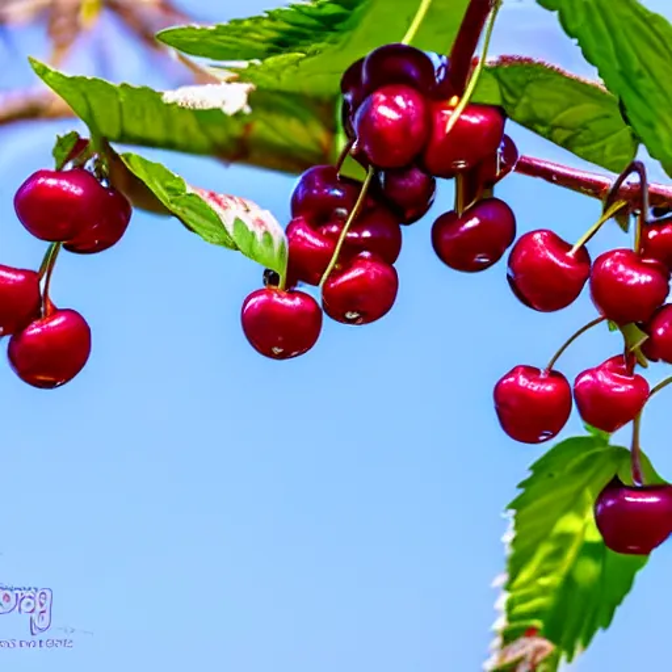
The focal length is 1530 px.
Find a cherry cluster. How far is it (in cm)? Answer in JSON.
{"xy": [386, 198], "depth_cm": 36.8}
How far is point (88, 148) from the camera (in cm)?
36.6
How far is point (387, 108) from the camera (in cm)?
34.3
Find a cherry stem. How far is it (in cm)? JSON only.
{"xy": [348, 225], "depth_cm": 35.8}
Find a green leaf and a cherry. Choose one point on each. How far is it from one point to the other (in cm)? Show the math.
Green leaf: at (205, 120), depth ≈ 38.4 cm
Cherry: at (58, 204), depth ≈ 35.8 cm
Gap in the image plane ≈ 4.0 cm
Depth gap = 38.4 − 35.8 = 2.6 cm
Straight-line distance = √(gap in the image plane² + depth gap²) = √(4.0² + 2.6²) = 4.8 cm
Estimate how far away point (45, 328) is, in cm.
37.5
